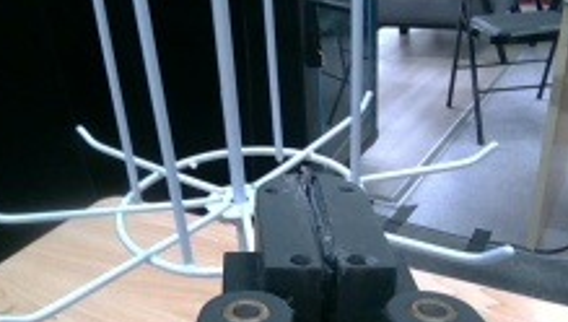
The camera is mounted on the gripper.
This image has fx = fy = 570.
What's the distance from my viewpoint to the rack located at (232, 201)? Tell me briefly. Roughly 0.23 meters.
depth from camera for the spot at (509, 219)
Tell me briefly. Maybe 1.76 meters.
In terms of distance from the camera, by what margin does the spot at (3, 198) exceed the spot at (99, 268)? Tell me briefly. About 0.55 meters.
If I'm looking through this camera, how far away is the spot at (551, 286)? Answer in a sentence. The camera is 1.49 meters from the spot at (551, 286).
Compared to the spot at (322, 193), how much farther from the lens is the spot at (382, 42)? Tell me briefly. 3.60 meters.
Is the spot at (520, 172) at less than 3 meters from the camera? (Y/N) Y.
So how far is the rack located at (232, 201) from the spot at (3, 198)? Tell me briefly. Straight line: 1.02 meters.
